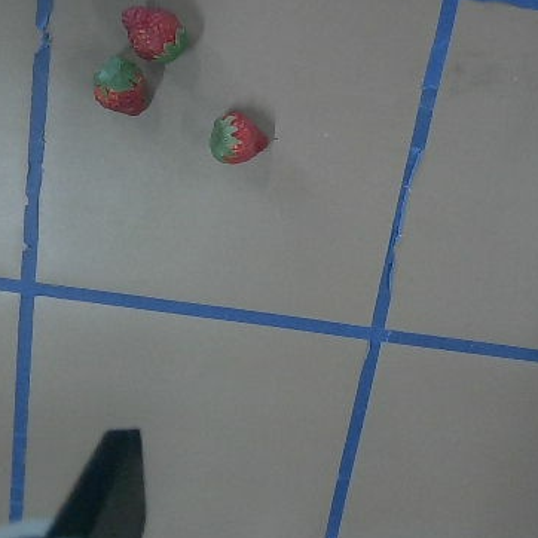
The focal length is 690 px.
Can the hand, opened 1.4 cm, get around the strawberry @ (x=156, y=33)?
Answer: no
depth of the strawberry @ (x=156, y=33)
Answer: 39.5 cm
